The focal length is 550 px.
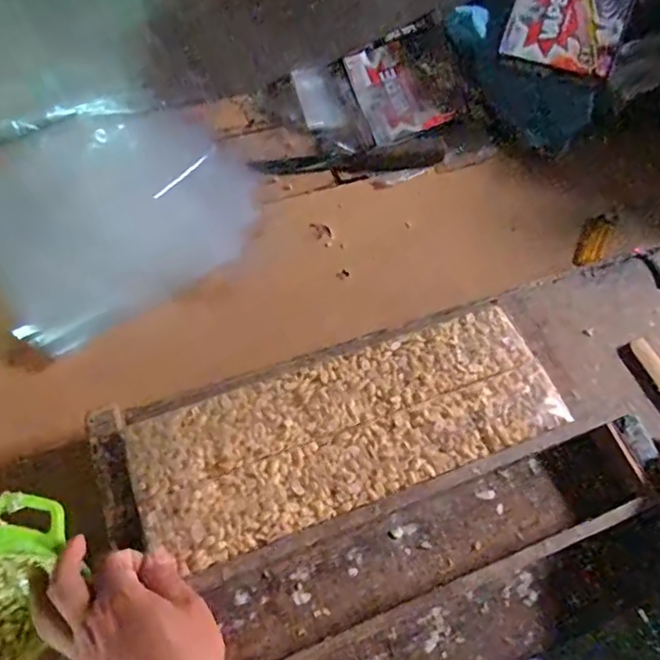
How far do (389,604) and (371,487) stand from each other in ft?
0.322

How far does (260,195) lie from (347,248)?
0.136 metres

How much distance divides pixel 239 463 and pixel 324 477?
2.79 inches

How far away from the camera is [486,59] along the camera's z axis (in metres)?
0.729

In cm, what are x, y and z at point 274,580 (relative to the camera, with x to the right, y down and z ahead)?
(-4.6, 20.7, 45.8)

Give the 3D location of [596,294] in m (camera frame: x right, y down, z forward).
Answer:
(0.291, -0.039, 0.606)

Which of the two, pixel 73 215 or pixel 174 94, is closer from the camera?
pixel 73 215

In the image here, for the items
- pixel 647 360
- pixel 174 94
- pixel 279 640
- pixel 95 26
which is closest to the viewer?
pixel 279 640

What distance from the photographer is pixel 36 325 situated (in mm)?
601

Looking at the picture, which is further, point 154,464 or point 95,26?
point 95,26

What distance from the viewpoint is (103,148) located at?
0.715 metres

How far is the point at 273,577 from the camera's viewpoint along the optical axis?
45.9 centimetres

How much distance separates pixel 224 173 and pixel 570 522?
561 mm

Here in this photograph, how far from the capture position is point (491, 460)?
475 millimetres

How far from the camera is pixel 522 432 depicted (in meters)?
0.484

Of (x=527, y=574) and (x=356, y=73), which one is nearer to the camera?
(x=527, y=574)

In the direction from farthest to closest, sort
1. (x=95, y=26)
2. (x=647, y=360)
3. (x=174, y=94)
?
1. (x=174, y=94)
2. (x=95, y=26)
3. (x=647, y=360)

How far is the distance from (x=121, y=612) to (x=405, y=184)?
0.568m

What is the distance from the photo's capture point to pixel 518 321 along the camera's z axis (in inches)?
22.95

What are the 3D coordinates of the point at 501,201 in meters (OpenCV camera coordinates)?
(0.227, -0.170, 0.732)

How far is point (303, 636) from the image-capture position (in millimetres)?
441

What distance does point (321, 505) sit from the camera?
1.472 ft

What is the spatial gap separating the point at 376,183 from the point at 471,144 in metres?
0.138
